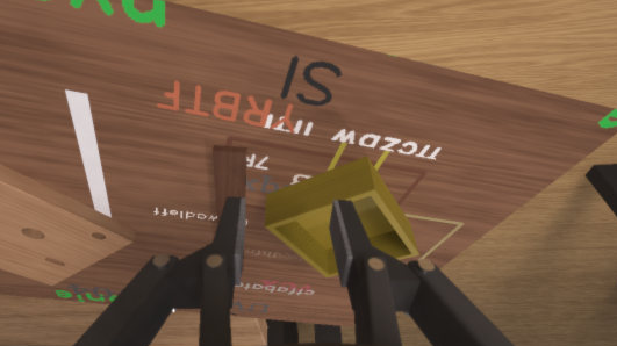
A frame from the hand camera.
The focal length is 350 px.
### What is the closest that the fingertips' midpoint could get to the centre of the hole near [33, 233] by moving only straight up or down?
Approx. 200 millimeters.

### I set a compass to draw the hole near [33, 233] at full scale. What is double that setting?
Approx. 15 millimeters.

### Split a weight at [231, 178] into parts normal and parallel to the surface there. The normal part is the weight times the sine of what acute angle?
Approx. 90 deg.

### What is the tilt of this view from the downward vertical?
Approx. 49 deg.

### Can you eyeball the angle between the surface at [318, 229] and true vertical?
Approx. 90 deg.

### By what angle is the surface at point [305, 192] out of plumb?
Approx. 0 deg.

